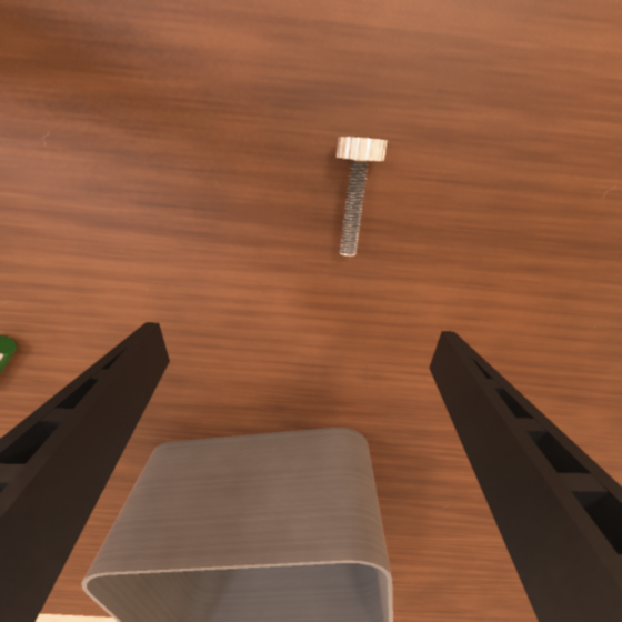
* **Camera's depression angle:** 62 deg
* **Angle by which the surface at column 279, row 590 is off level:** 90 deg
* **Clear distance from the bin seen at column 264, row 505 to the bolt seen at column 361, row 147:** 126 millimeters
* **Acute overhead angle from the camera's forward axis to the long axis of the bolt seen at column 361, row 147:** 3 deg
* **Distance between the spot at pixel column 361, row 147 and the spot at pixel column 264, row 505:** 184 millimeters
